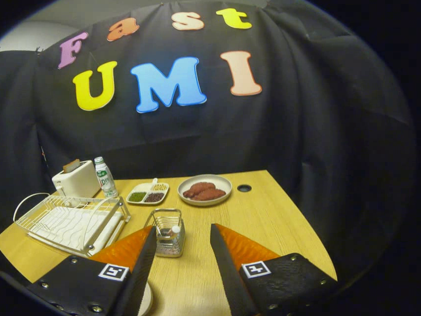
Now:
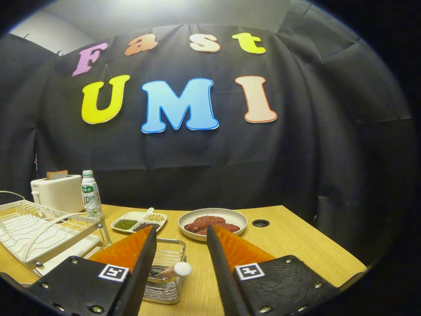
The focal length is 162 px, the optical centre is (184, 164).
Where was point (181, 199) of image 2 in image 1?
[180, 166]
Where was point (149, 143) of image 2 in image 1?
[145, 121]
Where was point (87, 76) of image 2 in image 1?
[73, 67]
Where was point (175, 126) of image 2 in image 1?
[167, 104]
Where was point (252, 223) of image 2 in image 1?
[237, 188]
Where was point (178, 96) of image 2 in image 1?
[166, 76]
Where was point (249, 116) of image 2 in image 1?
[235, 89]
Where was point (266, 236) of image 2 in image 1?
[247, 201]
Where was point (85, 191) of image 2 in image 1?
[100, 175]
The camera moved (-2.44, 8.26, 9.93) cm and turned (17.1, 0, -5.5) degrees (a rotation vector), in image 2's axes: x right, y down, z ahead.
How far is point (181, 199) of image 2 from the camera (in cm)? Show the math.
In image 1: (180, 166)
Lens distortion: too large to triangulate
Depth: about 69.5 cm
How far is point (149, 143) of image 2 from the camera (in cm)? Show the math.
In image 1: (145, 121)
Lens distortion: too large to triangulate
Depth: about 70.3 cm
